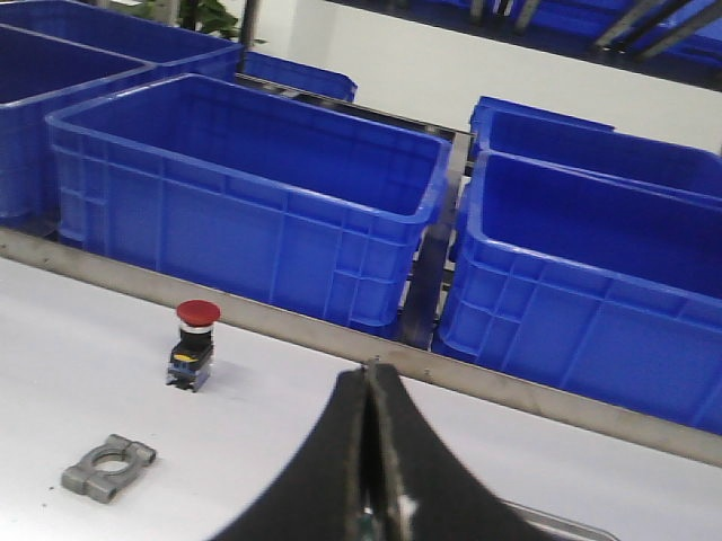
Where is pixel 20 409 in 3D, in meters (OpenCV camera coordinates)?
(-0.269, 0.122, 0.447)

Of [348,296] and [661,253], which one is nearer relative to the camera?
[348,296]

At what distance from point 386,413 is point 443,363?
528 millimetres

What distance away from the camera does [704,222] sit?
30.67 inches

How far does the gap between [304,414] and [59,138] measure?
0.391m

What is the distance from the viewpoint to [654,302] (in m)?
0.528

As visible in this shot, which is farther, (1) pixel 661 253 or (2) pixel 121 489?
(1) pixel 661 253

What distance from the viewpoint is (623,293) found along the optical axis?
53.2 centimetres

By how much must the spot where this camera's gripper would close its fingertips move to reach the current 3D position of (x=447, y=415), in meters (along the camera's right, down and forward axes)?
(0.088, 0.128, 0.447)

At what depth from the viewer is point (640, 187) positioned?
788mm

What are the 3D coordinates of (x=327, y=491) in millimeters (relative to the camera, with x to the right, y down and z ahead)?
(-4, 30, 71)

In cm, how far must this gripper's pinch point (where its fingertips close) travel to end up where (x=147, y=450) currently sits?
36.2

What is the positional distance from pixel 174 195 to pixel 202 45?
2.282 ft

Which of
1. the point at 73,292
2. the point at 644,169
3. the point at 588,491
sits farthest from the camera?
the point at 644,169

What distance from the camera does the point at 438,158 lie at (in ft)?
2.444

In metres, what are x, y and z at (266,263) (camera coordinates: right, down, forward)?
(-0.100, 0.006, 0.612)

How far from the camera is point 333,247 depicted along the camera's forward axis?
58.2 cm

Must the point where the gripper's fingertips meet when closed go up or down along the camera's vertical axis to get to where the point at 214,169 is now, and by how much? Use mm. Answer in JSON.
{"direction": "up", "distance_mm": 123}

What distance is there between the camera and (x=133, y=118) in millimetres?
744

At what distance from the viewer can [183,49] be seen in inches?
46.46

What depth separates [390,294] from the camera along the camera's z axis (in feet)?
1.973

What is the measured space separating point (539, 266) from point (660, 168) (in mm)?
671

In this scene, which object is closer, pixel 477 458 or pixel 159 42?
pixel 477 458

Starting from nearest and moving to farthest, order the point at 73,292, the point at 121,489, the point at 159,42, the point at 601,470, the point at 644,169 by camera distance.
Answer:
the point at 121,489 < the point at 601,470 < the point at 73,292 < the point at 644,169 < the point at 159,42

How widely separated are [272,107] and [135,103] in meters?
0.198

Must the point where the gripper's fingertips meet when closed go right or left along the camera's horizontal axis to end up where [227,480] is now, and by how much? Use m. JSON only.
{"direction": "left", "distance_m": 0.102}

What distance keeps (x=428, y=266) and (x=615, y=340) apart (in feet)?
0.935
